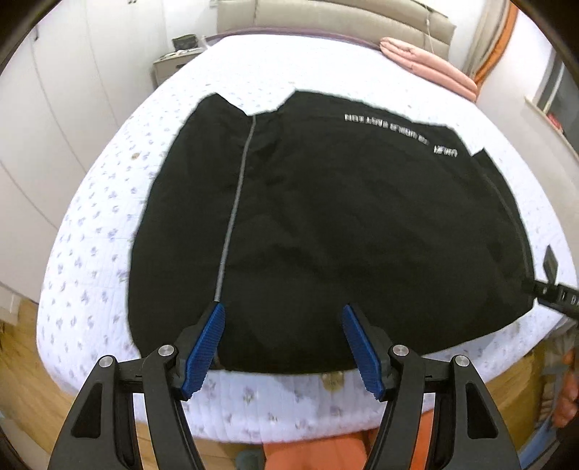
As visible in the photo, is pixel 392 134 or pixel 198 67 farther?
pixel 198 67

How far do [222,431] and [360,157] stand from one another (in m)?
0.294

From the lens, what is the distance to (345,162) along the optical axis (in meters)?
0.194

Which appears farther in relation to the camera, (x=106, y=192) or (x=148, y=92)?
(x=148, y=92)

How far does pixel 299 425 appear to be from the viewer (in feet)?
0.514

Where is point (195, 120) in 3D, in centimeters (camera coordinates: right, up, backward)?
(-10.3, 14.3, -20.9)

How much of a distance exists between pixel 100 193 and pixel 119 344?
0.252 meters

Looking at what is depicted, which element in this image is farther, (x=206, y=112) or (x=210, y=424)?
(x=206, y=112)

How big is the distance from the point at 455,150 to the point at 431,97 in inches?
29.84

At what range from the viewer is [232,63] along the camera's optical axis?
23.02 inches

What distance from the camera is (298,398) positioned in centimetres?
16.9

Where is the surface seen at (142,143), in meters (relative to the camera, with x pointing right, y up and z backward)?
(-0.274, 0.196, -0.325)

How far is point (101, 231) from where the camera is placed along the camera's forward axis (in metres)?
0.233

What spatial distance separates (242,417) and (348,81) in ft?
2.657

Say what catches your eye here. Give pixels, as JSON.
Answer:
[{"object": "wooden floor", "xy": [22, 362]}]

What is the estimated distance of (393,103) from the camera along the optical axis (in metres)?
0.500

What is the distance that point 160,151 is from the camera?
1.014ft

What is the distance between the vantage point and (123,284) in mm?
205
